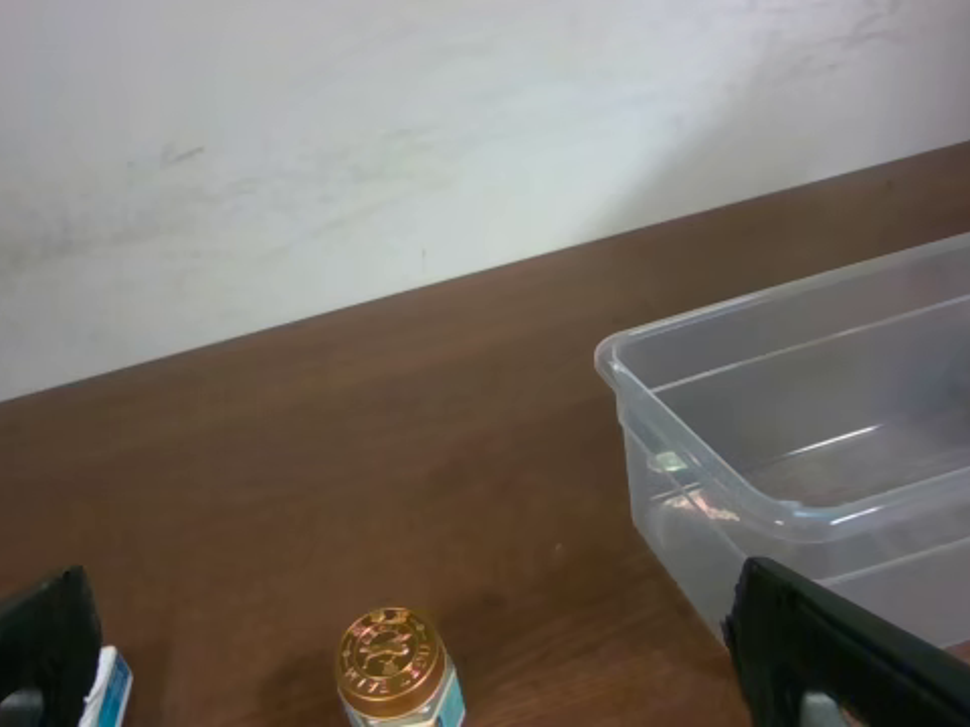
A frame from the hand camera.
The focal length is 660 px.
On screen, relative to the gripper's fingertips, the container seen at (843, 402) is higher.
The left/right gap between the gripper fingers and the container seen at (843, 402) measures 21.9 centimetres to the right.
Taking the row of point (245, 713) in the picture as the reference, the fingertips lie above it.
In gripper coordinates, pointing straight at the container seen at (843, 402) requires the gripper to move down.
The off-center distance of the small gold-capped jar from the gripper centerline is 0.7 centimetres to the left.
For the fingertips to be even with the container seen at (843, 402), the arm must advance 22.5 centimetres.
